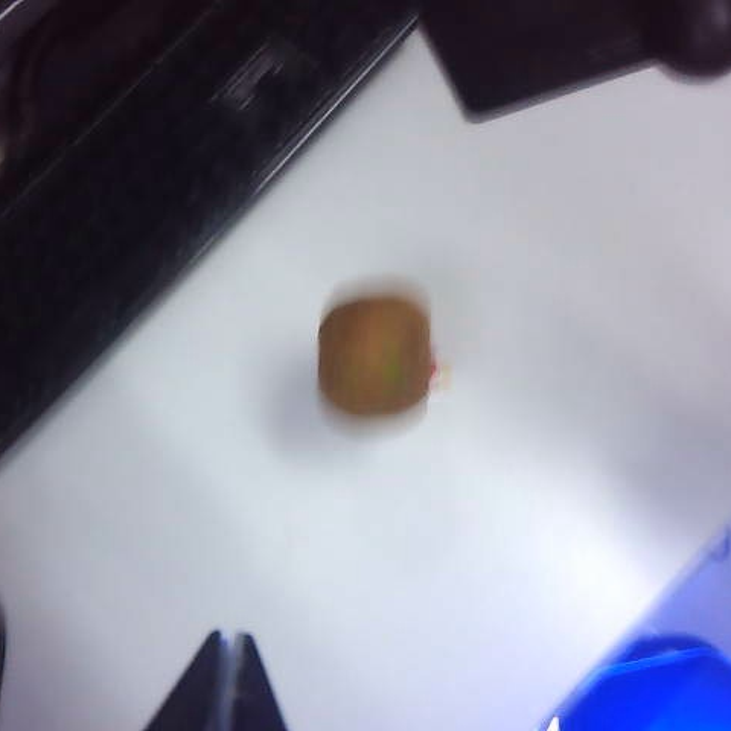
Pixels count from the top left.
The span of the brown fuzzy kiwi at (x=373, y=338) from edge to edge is 5.4 cm.
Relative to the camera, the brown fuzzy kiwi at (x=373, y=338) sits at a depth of 30.7 cm.
